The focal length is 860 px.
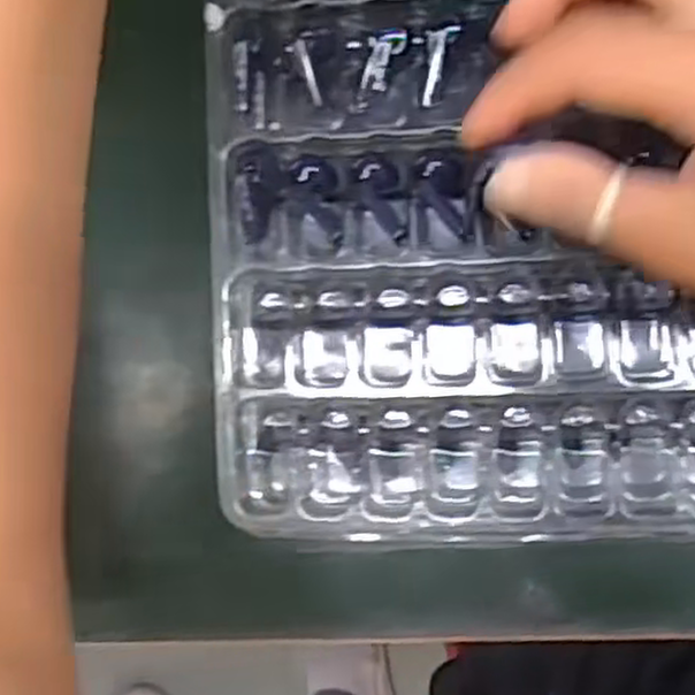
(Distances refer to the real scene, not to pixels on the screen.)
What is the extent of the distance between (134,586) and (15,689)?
187 mm

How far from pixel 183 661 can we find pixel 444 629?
0.868 metres

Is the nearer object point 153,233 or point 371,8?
point 371,8

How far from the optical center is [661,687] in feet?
1.327

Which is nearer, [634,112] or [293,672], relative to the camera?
[634,112]

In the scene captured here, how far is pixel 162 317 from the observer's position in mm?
429

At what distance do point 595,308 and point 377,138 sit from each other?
4.10 inches

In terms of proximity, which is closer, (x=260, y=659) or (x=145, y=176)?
(x=145, y=176)

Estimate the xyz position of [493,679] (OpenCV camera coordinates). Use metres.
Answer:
(0.079, 0.179, 0.449)

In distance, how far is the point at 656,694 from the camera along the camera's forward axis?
40.4cm

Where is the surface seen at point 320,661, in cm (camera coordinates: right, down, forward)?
(-3.5, 41.7, 112.7)

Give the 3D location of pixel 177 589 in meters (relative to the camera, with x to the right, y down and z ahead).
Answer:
(-0.079, 0.115, 0.410)

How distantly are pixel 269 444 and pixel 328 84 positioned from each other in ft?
0.473

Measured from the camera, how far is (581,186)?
0.760 feet

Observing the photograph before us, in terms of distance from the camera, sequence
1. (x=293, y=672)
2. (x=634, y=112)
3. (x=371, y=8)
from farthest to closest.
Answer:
1. (x=293, y=672)
2. (x=371, y=8)
3. (x=634, y=112)

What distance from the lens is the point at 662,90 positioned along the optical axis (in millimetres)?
214

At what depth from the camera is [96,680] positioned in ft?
3.805

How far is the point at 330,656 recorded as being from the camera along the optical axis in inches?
44.33

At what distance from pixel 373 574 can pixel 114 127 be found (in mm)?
247

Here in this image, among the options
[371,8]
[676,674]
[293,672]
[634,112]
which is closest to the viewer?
[634,112]

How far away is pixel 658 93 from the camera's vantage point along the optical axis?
0.214 meters

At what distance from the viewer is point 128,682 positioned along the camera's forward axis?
1.179m

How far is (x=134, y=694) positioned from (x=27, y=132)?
1.101m
